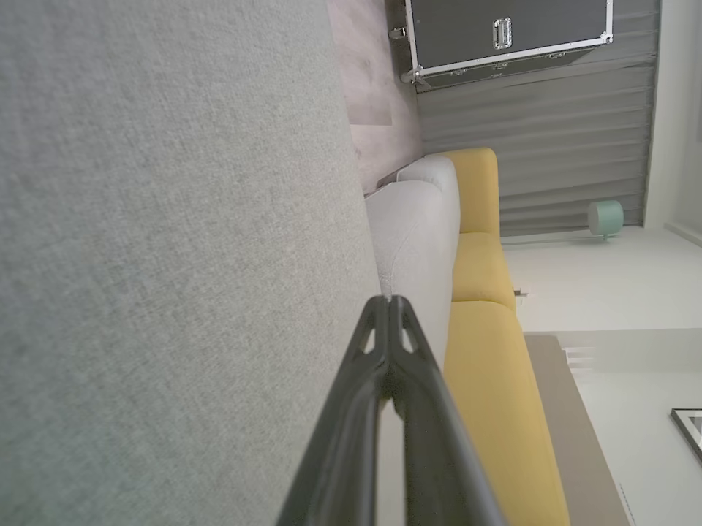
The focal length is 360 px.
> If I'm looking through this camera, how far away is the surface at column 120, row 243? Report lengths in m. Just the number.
0.12
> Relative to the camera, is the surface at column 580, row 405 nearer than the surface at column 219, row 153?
no
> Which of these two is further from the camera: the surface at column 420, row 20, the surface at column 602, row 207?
surface at column 602, row 207
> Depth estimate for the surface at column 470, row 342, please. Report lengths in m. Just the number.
1.37
